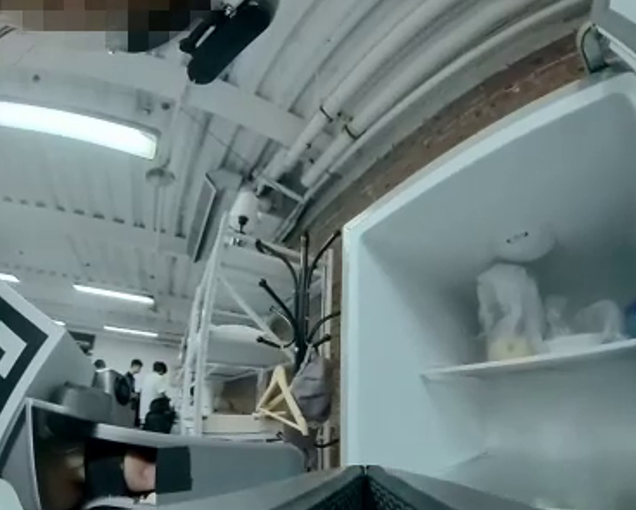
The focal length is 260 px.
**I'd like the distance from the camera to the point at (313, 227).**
From where the picture was taken, the point at (313, 227) is about 2.1 m away.

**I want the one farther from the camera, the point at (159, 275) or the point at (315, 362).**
Comparing the point at (159, 275) with the point at (315, 362), the object at greater depth is the point at (159, 275).

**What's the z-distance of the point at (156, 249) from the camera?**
Along the camera's viewing axis, the point at (156, 249) is 3.1 m out.

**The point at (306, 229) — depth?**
The camera sees the point at (306, 229) at a depth of 2.2 m.

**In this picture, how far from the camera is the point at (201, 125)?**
Seen from the camera, the point at (201, 125) lies at a depth of 1.9 m.

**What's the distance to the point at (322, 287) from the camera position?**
In this image, the depth of the point at (322, 287) is roughly 1.6 m.

